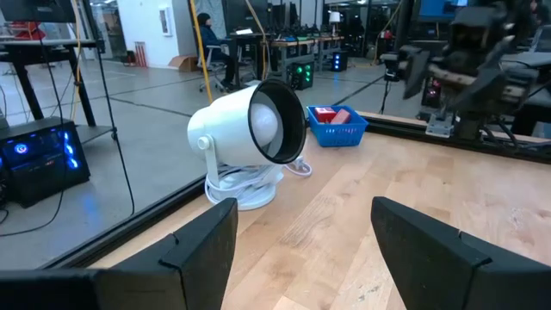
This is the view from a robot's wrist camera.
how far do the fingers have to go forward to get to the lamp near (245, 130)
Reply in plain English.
Measured along the approach axis, the fingertips are short of the lamp near (245, 130) by 218 millimeters.
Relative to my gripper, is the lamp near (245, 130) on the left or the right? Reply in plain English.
To grasp the lamp near (245, 130), the jaws have to slide left.
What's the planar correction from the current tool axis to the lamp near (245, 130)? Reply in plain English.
The in-plane displacement from the gripper axis to the lamp near (245, 130) amounts to 48 millimeters left and 25 millimeters down.
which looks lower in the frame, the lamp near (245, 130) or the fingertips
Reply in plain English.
The fingertips are lower in the frame.
